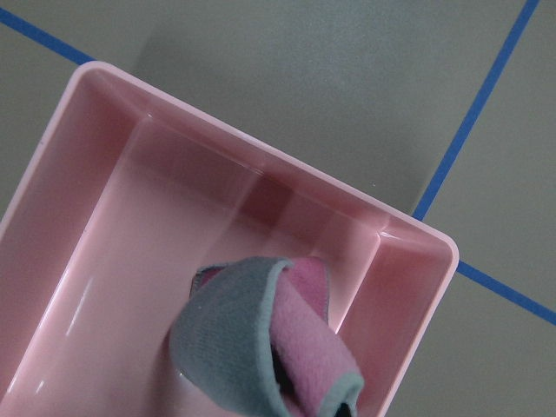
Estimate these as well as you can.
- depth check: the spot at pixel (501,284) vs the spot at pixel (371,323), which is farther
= spot at pixel (501,284)
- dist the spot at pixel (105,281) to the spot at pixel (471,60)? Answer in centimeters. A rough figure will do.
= 35
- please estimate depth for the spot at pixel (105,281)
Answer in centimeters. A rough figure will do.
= 32
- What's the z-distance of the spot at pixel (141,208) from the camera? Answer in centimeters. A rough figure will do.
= 32
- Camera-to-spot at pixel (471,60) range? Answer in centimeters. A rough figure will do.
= 34
